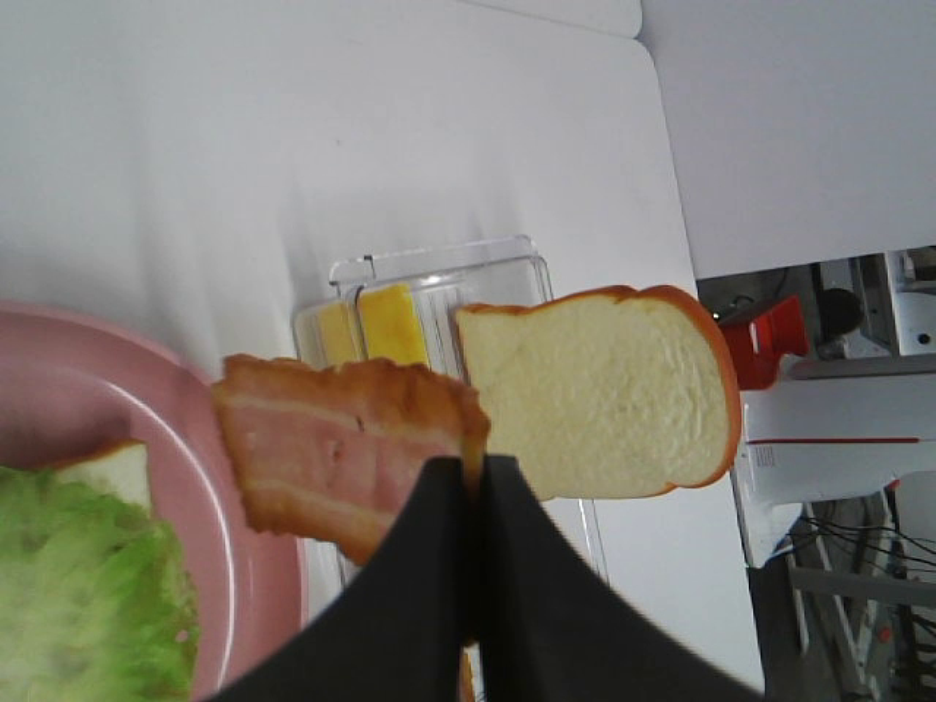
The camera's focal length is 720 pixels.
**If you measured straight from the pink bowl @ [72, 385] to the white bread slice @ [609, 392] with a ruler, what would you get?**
8.8 in.

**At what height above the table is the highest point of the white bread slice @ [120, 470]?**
1.2 in.

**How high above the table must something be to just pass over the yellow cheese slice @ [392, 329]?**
3.2 in.

